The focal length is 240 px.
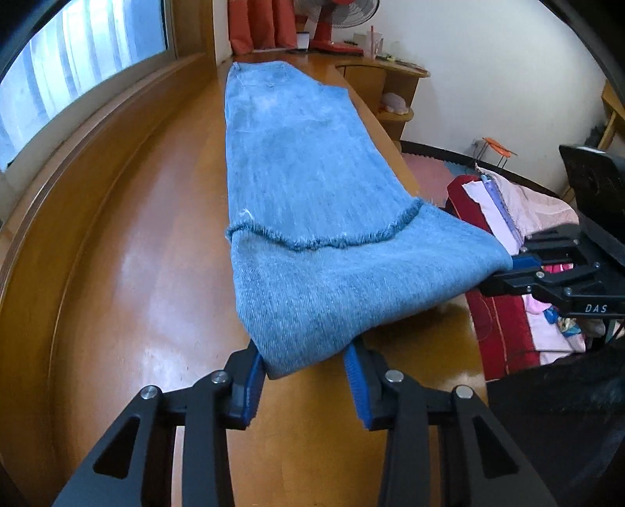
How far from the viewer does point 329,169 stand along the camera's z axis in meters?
0.230

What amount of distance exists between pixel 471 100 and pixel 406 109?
1.725 feet

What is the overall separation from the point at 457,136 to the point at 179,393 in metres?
1.926

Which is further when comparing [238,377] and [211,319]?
[211,319]

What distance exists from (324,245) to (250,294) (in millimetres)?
81

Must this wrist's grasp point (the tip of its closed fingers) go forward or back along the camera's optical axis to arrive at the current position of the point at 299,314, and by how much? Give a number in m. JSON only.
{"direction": "back", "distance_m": 0.029}

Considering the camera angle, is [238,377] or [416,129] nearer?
[238,377]

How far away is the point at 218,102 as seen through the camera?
14.49 inches

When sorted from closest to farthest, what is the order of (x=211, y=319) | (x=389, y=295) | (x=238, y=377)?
(x=238, y=377) → (x=389, y=295) → (x=211, y=319)

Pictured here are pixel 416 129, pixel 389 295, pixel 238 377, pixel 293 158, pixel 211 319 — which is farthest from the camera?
pixel 416 129

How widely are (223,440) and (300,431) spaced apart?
9.3 cm

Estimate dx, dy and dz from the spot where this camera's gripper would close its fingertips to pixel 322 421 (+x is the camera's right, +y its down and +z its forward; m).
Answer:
(0.009, 0.065, 0.001)

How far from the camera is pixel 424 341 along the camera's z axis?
0.556 feet

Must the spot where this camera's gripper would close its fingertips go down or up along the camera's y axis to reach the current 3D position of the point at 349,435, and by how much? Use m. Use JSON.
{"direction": "down", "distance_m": 0.075}

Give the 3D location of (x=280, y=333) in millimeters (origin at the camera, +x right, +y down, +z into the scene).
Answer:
(-12, 28, 98)

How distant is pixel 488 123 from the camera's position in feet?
3.661

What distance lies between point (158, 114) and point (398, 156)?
0.405 metres

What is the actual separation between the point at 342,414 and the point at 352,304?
0.276 feet

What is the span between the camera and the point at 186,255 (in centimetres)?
19.0

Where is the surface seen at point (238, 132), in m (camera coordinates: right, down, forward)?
(-0.091, -0.174, 0.267)

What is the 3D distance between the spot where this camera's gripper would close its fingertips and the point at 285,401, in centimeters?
5.3

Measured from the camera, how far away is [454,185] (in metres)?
0.929

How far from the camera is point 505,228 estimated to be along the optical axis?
72.1cm

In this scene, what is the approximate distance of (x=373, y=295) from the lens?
4.35 inches

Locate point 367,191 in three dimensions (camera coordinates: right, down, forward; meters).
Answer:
(0.054, -0.070, 0.212)

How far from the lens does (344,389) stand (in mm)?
144

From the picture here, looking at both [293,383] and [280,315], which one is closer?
[280,315]
